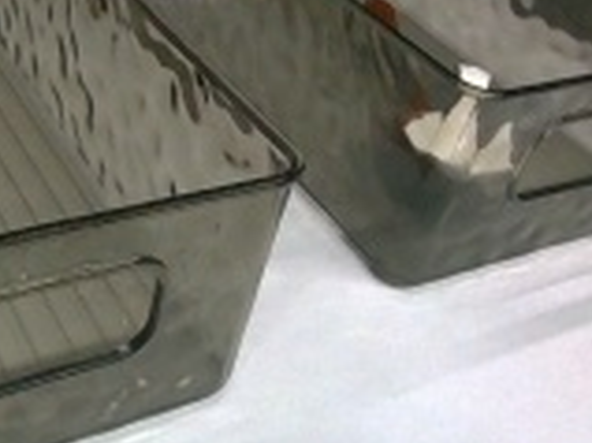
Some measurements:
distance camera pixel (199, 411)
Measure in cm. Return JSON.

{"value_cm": 21.8}

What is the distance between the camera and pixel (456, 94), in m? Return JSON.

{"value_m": 0.236}

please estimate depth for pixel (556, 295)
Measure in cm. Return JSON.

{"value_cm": 29.9}

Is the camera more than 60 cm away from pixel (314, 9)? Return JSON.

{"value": false}

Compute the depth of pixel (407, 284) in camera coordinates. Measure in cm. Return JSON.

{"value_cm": 27.9}

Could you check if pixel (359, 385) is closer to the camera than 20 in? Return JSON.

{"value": true}

